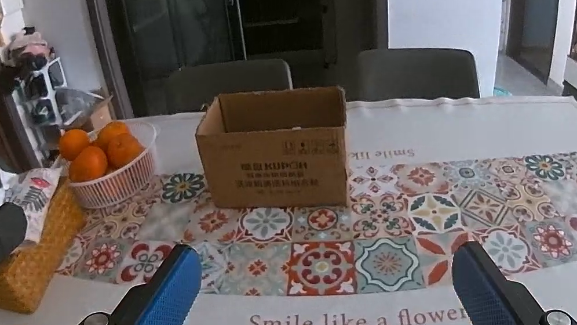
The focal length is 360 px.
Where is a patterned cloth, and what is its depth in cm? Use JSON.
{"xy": [537, 211], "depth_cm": 53.7}
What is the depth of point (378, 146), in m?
0.752
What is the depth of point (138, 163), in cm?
63.4
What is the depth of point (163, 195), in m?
0.647
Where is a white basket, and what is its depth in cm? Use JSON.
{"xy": [115, 188], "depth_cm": 60.8}
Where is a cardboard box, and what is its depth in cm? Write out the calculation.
Location: (269, 148)
Edges: (198, 151), (345, 145)
Size in pixels = √((345 − 198)² + (151 − 145)²) = 147 px
Actual size ≈ 23.0 cm
Depth = focal length × actual size ÷ size in pixels = 360 × 23.0 ÷ 147 = 56.3 cm
